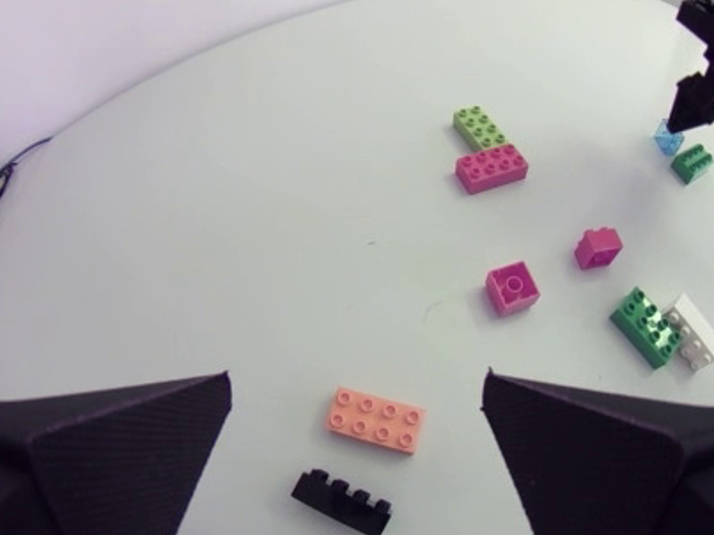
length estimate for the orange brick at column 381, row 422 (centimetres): 6.2
